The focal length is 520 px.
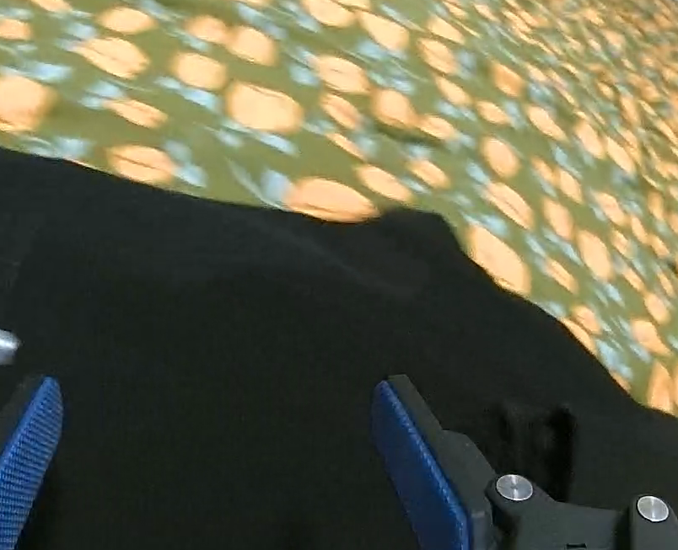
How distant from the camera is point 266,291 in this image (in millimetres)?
216

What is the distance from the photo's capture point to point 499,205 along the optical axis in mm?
381

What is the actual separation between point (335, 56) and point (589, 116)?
1.314 ft

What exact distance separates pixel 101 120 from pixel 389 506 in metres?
0.238

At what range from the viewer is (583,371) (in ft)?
0.968

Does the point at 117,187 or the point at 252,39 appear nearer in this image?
the point at 117,187

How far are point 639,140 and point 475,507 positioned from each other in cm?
77.3

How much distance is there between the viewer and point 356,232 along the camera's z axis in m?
0.251

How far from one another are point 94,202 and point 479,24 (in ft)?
1.829

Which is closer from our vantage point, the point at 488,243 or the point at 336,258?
the point at 336,258

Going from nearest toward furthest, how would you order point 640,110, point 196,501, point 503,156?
point 196,501 → point 503,156 → point 640,110

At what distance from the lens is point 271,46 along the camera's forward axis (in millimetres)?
356

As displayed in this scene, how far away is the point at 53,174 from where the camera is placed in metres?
0.191

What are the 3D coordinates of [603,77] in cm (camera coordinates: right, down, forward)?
(46.7, -31.4, 75.9)

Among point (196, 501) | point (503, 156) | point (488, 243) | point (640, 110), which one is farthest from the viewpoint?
point (640, 110)

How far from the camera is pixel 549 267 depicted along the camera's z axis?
0.363m

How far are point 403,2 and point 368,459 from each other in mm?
461

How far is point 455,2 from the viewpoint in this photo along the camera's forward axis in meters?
0.603

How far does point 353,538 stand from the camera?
0.183 metres

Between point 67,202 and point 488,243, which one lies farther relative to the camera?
point 488,243

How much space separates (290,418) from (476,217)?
213mm

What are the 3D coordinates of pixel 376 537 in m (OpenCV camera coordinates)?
(0.020, 0.103, 0.188)

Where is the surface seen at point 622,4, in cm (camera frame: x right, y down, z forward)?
(88.1, -74.0, 120.8)
